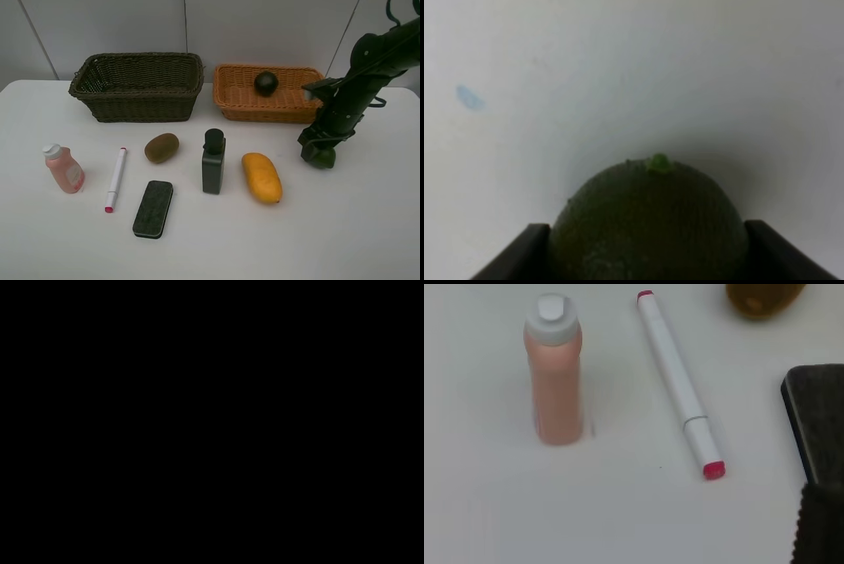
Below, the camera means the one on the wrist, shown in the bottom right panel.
Query: how far is the marker @ [679, 379] in front of gripper along the direction its pointing
Result: 11.8 inches or so.
Query: how far is the pink bottle @ [553, 372] in front of gripper along the direction its pointing
Result: 9.1 inches or so.
Query: How far to the side of the end effector does the marker @ [679, 379] lie?
Result: Estimate: 2.8 inches right.
Query: Need the left-right offset of the pink bottle @ [553, 372] wrt the fingertips.
Result: 0.5 inches left to line up with the pink bottle @ [553, 372].
